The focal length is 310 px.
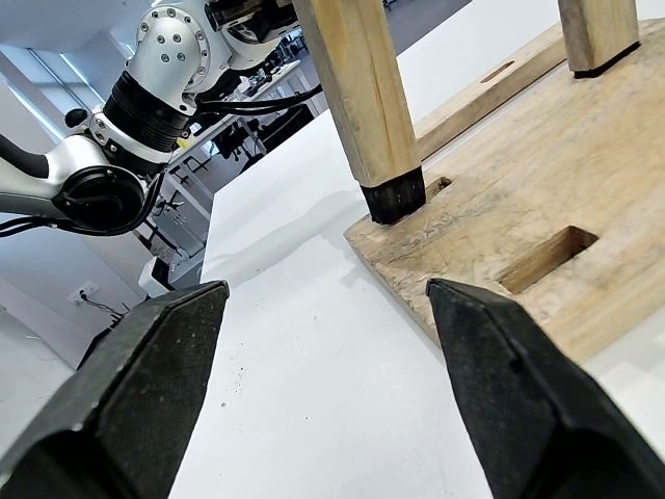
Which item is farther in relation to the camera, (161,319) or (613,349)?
(613,349)

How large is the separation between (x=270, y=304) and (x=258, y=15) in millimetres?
227

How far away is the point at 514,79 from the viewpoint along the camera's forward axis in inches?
10.34

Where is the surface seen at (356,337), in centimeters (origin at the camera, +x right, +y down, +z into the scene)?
(1.7, 4.1, 19.2)

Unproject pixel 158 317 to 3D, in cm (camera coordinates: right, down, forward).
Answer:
(-3.6, 1.0, 6.7)

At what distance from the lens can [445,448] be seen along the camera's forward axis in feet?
0.41

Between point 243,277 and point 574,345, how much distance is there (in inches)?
11.50

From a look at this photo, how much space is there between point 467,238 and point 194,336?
0.13 metres

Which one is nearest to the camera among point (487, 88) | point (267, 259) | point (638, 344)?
point (638, 344)

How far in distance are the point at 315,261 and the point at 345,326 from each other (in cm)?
9.0

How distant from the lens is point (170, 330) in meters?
0.07

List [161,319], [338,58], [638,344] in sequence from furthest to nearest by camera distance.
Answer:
[338,58] > [638,344] > [161,319]

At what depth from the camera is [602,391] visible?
0.05 m

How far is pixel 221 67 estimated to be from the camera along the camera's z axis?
0.901 ft

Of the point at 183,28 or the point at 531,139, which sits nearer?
the point at 531,139

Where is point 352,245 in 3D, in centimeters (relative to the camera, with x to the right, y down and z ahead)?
(1.7, -1.7, 22.4)

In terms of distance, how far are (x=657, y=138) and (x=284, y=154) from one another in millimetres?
531

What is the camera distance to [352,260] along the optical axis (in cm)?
24.7

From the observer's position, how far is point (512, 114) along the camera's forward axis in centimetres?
21.2

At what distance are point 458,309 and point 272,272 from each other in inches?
9.68

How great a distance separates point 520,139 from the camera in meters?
0.19

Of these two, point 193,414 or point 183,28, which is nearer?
point 193,414

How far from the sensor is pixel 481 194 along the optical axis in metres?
0.17
